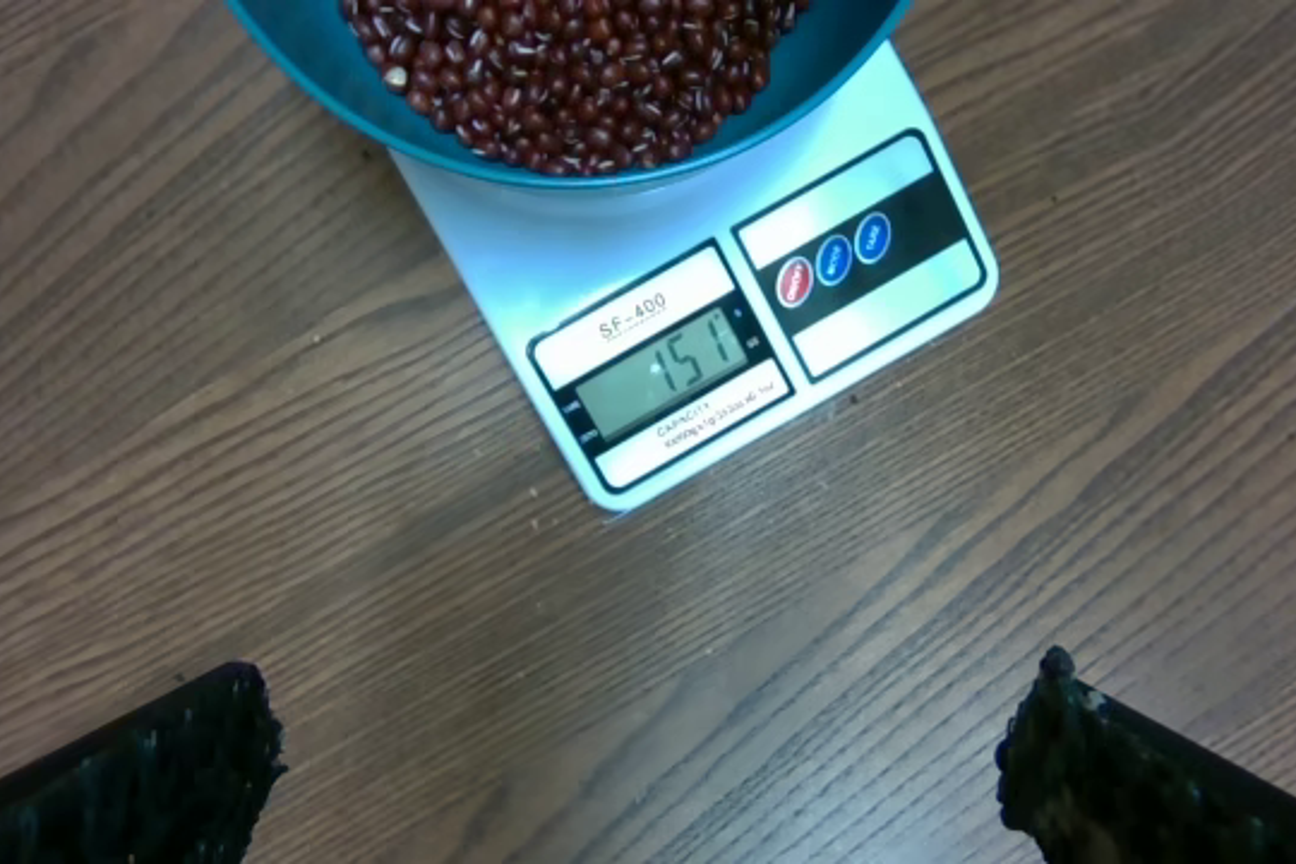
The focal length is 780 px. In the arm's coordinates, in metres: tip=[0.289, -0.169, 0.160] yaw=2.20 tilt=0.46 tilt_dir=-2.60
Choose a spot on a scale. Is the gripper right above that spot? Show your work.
Scale: pixel (694, 301)
Spot straight below the gripper: (633, 539)
Offset right in the image ≈ 0.017 m
Offset up in the image ≈ 0.076 m
Image right, in the arm's axes = (cos(yaw), sin(yaw)) = (cos(2.20), sin(2.20)) = (-0.589, 0.808)
Image up, in the arm's axes = (-sin(yaw), cos(yaw)) = (-0.808, -0.589)
Move = offset right × image right + offset up × image up = 0.017 × (-0.589, 0.808) + 0.076 × (-0.808, -0.589) = (-0.071, -0.031) m
Goal = tip + move = (0.289, -0.169) + (-0.071, -0.031) = (0.218, -0.200) m
Distance to move = √((-0.071)² + (-0.031)²) = 0.077 m
Lined up (within 0.02 m)? 0.077 ≥ 0.02, so no
